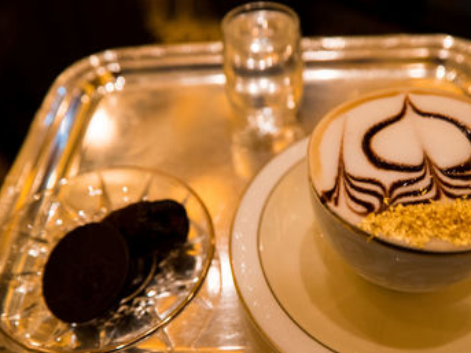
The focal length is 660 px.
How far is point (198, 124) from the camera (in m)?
0.39
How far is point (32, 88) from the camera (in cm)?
51.4
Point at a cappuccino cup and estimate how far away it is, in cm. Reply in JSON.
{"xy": [429, 186], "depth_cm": 25.2}
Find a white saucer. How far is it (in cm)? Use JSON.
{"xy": [404, 326], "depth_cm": 26.9}
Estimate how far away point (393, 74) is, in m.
0.41
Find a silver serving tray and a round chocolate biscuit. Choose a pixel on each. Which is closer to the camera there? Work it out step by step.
Silver serving tray: pixel (220, 172), depth ≈ 36.0 cm
Round chocolate biscuit: pixel (85, 272), depth ≈ 29.0 cm
Compare the depths: 29.0 < 36.0
Answer: round chocolate biscuit
